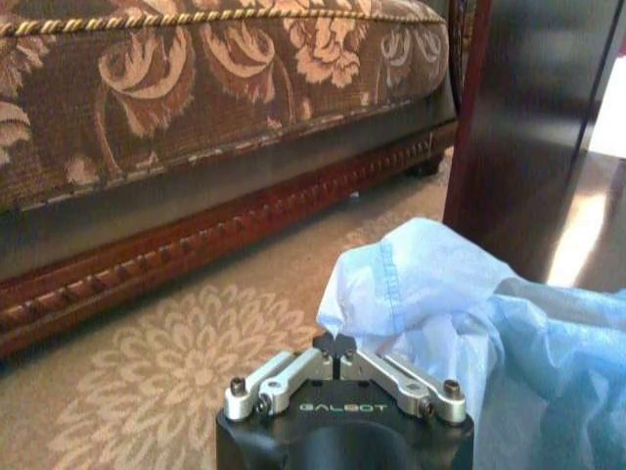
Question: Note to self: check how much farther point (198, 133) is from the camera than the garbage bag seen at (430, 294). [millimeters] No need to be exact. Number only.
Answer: 313

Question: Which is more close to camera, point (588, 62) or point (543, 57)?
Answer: point (543, 57)

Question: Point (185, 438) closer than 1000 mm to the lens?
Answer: yes

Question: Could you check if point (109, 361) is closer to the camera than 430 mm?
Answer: no

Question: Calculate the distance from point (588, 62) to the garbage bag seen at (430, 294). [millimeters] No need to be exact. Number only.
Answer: 1175

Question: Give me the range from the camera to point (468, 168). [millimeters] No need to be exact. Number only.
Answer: 608

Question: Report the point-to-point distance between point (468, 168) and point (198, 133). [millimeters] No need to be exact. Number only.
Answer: 493

